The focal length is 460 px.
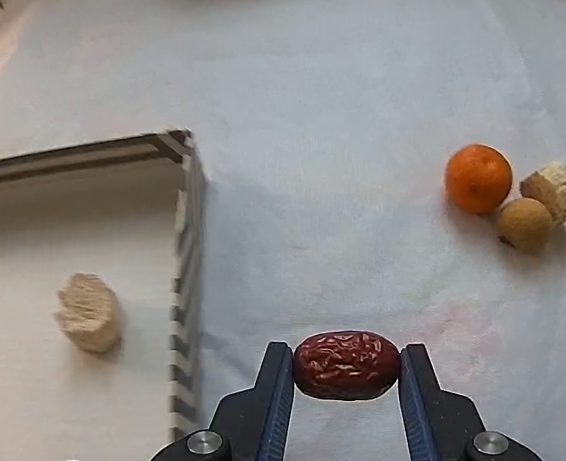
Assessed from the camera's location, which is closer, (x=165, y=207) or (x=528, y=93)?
(x=165, y=207)

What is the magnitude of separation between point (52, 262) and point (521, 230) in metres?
0.219

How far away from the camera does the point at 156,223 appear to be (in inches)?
8.25

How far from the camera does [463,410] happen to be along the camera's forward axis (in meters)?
0.086

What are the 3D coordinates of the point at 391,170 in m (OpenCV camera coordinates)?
(0.052, -0.030, 0.217)

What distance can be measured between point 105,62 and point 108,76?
0.018 meters

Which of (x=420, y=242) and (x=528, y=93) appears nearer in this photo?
(x=420, y=242)

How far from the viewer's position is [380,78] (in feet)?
0.831

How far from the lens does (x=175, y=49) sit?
28.3cm

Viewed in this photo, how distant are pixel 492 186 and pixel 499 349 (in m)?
0.071

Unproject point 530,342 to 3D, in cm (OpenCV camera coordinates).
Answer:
(10.3, 4.7, 16.7)

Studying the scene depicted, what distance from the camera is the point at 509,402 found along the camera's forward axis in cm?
15.6

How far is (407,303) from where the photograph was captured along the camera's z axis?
18.2 cm

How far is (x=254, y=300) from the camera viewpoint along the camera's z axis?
0.188 m

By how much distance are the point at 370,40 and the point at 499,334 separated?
20.0 centimetres

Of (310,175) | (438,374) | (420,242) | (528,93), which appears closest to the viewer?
(438,374)

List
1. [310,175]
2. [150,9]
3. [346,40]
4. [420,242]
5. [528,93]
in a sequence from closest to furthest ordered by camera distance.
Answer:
[420,242], [310,175], [528,93], [346,40], [150,9]

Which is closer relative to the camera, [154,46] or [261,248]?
[261,248]

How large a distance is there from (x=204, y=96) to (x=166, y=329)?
0.453ft

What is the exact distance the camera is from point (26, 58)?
30.6 cm

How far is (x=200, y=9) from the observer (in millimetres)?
308

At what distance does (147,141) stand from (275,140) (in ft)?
0.224

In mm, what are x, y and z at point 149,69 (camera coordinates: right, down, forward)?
(-89, -104, 275)
